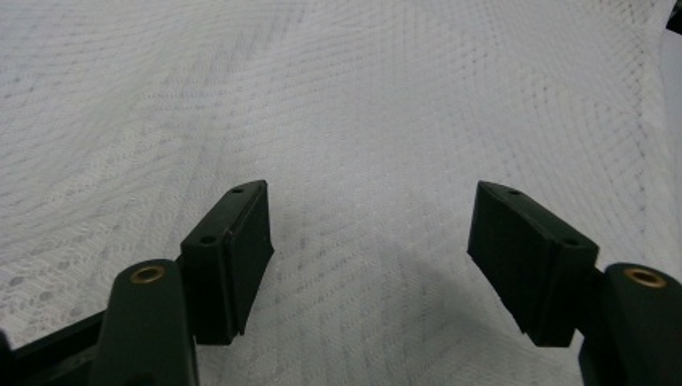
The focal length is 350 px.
### the spot at pixel (515,235) or the spot at pixel (309,50) nearer to camera
The spot at pixel (515,235) is closer to the camera.

### At what distance from the camera does the spot at pixel (555,123) appear (centimeters)?
17.3 cm.

### Is the gap between the camera and the spot at pixel (184,132) smaller than 20 cm? Reply YES or NO.
YES

